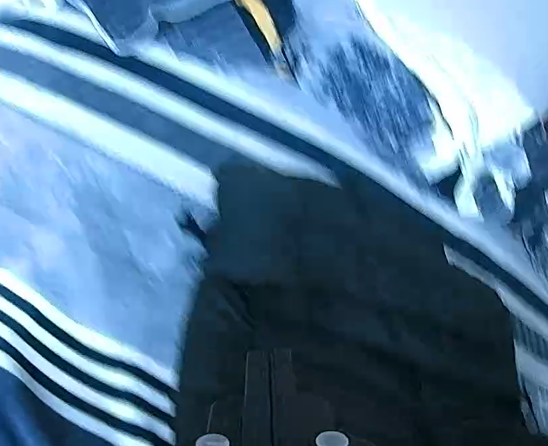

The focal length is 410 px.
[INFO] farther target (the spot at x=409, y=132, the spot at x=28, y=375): the spot at x=409, y=132
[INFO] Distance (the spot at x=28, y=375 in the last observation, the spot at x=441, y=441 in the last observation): 42 centimeters
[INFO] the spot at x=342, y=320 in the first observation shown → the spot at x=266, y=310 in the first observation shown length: 9 centimeters
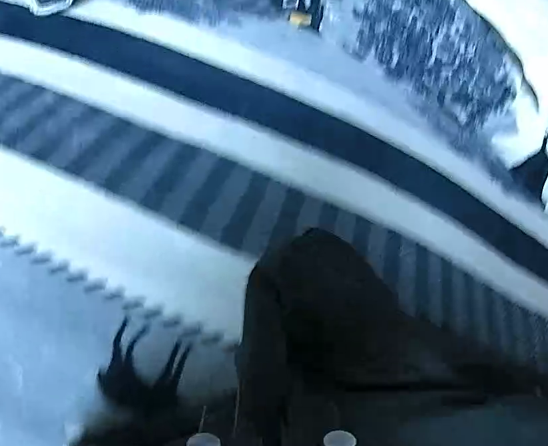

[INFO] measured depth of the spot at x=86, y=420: 19 centimeters
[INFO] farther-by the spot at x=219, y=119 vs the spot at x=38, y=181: 13 centimeters
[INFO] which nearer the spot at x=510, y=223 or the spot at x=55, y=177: the spot at x=55, y=177
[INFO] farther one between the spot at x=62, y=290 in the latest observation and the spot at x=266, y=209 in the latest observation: the spot at x=266, y=209 in the latest observation
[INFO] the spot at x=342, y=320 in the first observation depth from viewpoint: 44 centimeters
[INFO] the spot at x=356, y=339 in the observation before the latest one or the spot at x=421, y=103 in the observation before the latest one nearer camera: the spot at x=356, y=339 in the observation before the latest one
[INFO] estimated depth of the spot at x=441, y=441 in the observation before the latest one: 39 centimeters
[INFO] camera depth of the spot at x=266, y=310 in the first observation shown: 41 centimeters
